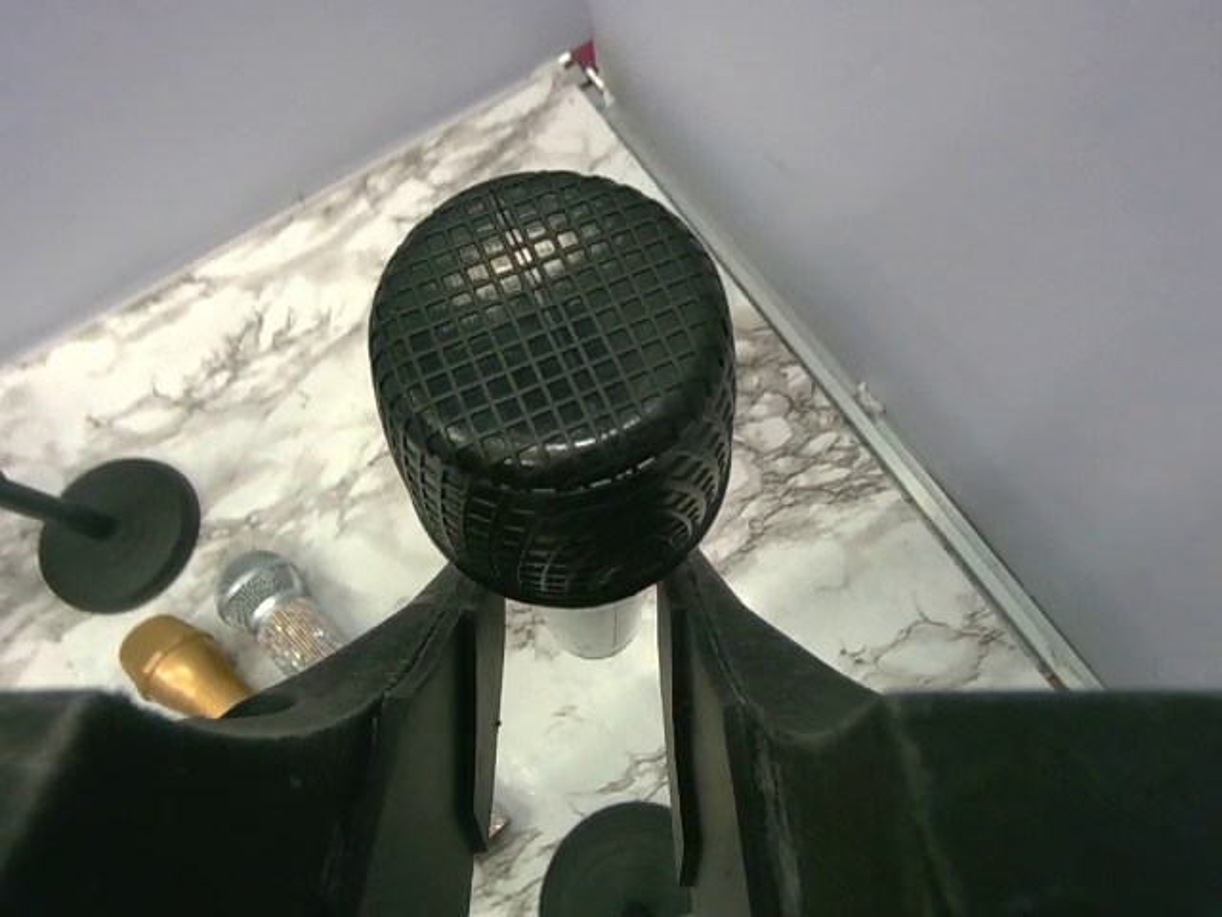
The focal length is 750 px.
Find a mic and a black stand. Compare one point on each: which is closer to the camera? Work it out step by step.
Mic: at (264, 600), depth: about 44.9 cm
Black stand: at (121, 533), depth: about 50.2 cm
Compare the depths: 44.9 < 50.2
Closer to the camera: mic
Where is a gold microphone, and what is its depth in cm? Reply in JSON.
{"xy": [172, 660], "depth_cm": 44.1}
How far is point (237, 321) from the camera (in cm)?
57.4
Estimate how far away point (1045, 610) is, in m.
0.45
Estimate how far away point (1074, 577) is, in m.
0.43
